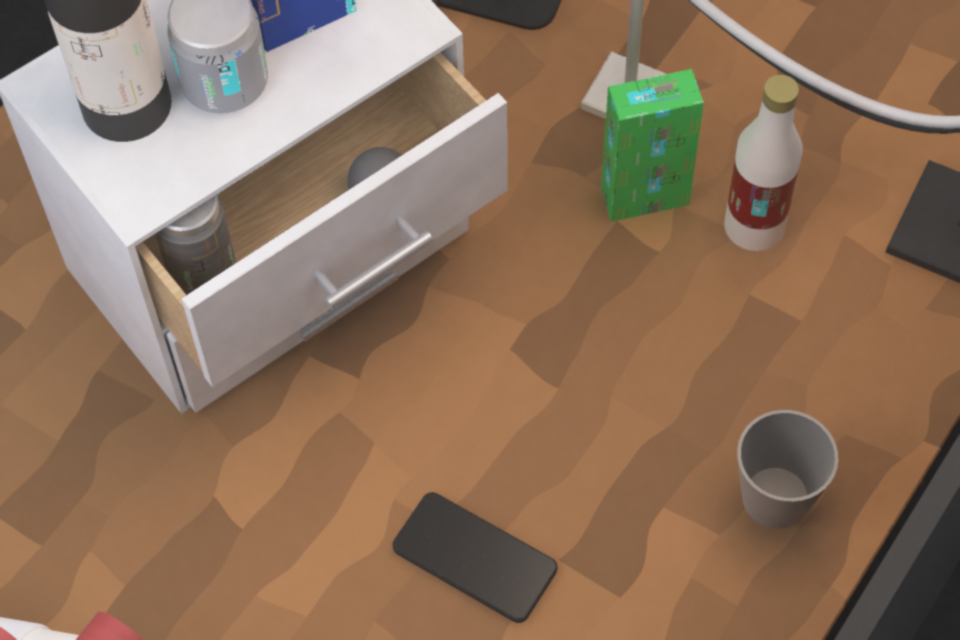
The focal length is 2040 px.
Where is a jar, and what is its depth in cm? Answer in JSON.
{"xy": [217, 53], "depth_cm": 163.9}
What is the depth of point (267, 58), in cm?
174.1
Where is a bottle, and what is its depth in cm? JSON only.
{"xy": [765, 170], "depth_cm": 187.5}
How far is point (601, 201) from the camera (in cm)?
202.8
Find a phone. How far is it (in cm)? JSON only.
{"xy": [475, 557], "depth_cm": 183.9}
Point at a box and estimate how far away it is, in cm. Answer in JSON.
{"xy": [650, 144], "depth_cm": 190.8}
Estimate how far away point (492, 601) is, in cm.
181.9
